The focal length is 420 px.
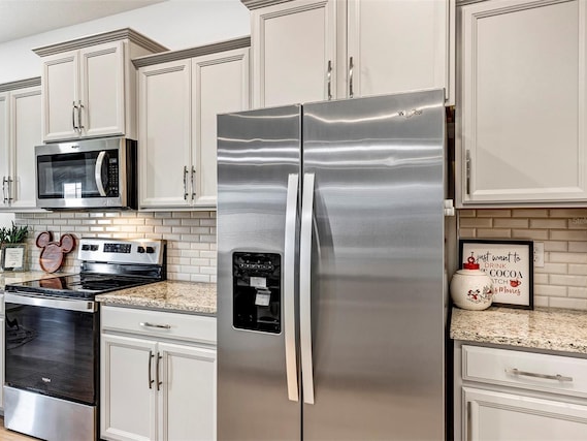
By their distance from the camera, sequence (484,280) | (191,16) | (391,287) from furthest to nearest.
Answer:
(191,16), (484,280), (391,287)

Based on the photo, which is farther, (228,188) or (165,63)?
(165,63)

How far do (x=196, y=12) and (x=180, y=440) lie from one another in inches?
105

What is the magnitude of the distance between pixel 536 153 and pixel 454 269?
71 centimetres

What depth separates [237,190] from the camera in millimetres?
1813

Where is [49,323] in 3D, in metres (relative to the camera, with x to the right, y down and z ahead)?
(-1.40, 0.59, 2.37)

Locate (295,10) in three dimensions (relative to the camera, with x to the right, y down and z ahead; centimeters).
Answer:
(1, -105, 211)

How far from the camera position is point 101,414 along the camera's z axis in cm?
228

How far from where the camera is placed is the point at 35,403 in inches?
95.6

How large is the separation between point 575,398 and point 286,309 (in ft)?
3.53

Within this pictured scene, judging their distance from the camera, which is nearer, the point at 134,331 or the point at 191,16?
the point at 134,331

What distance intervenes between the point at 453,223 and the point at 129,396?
1.95 metres

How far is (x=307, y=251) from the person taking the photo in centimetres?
163

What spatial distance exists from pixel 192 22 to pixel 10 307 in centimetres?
220

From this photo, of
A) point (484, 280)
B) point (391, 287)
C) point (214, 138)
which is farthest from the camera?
point (214, 138)

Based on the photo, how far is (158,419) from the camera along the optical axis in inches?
85.4

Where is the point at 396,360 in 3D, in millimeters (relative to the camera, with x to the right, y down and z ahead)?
(381, 520, 1573)

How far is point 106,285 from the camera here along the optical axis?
2.55 meters

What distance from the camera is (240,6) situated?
2.77 meters

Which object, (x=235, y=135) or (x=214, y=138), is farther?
(x=214, y=138)

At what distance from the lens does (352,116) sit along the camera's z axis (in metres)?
1.64

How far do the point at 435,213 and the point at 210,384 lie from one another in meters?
1.35

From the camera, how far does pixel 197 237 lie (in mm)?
2831
